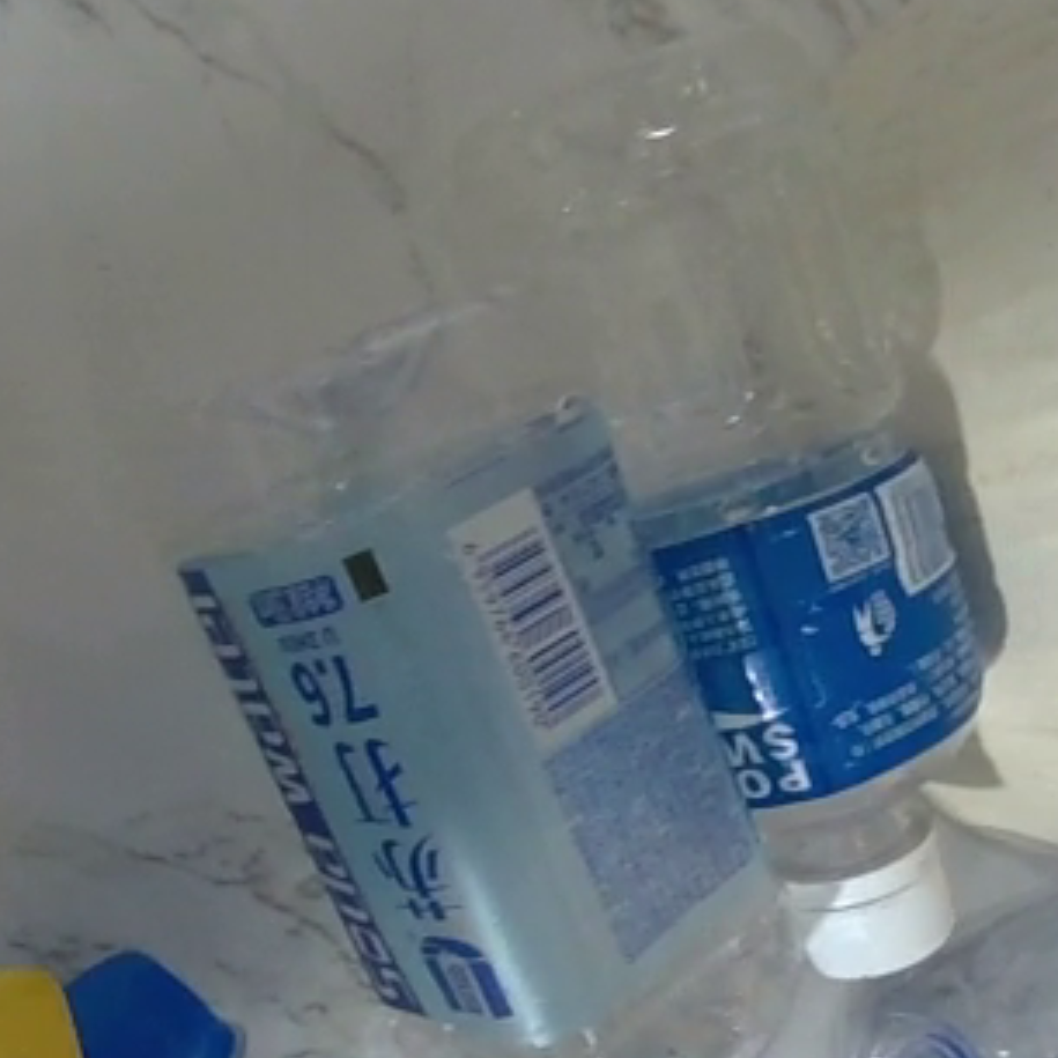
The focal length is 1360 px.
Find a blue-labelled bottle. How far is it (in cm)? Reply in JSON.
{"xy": [421, 587], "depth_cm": 17.2}
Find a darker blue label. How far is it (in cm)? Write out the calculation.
Pixel: (820, 615)
Opposite edges: (788, 512), (886, 771)
Size in pixels = √((886 − 788)² + (771 − 512)²) = 277 px
True size ≈ 4.5 cm
Distance = focal length × true size ÷ size in pixels = 1360 × 4.5 ÷ 277 = 22.1 cm
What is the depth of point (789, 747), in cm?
21.7
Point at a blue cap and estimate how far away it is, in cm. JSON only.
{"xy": [157, 1049], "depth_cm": 17.3}
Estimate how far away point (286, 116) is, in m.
0.223
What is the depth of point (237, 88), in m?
0.218
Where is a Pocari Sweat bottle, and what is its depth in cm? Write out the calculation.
Pixel: (660, 199)
Opposite edges: (600, 81), (926, 952)
Size in pixels = √((926 − 600)² + (952 − 81)²) = 930 px
True size ≈ 17.7 cm
Distance = focal length × true size ÷ size in pixels = 1360 × 17.7 ÷ 930 = 25.9 cm
